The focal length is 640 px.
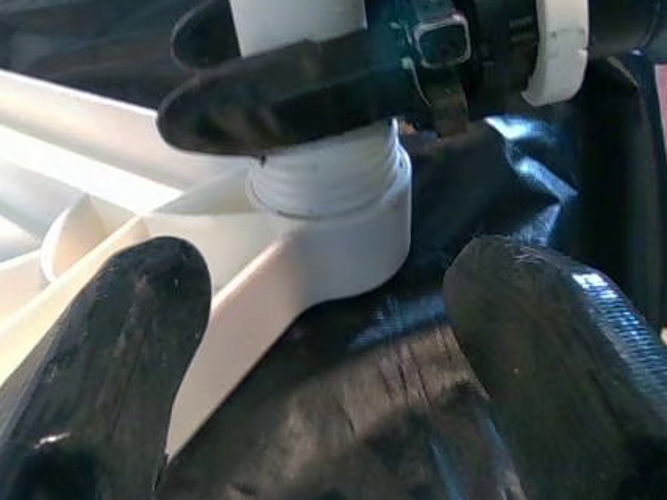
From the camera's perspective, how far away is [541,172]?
24.8 centimetres

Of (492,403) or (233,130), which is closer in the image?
(492,403)

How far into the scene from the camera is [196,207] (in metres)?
0.21

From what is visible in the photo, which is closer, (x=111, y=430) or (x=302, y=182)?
(x=111, y=430)

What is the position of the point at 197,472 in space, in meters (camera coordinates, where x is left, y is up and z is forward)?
(0.036, -0.059, 0.170)

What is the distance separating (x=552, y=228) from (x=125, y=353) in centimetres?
19.2

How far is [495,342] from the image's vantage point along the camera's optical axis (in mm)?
91

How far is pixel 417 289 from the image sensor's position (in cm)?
20.4

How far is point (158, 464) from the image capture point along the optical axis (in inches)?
3.27

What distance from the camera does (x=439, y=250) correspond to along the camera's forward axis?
215 millimetres

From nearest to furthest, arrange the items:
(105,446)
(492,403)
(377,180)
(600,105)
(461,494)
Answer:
1. (105,446)
2. (492,403)
3. (461,494)
4. (377,180)
5. (600,105)

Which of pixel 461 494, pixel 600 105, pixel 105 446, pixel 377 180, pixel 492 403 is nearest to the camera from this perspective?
pixel 105 446

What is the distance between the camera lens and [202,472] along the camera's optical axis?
17.0 cm

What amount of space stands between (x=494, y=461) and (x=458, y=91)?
3.69 inches

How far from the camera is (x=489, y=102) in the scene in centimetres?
18.1

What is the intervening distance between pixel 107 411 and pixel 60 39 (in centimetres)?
41.8

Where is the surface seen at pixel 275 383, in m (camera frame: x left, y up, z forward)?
(0.017, -0.039, 0.187)

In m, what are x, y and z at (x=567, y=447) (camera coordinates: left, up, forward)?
(-0.025, -0.021, 0.072)

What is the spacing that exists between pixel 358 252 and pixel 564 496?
0.428 ft

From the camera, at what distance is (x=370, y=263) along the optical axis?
20.3 centimetres

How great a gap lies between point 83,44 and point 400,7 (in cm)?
30.9

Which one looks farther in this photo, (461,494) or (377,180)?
(377,180)

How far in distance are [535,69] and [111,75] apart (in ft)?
0.86
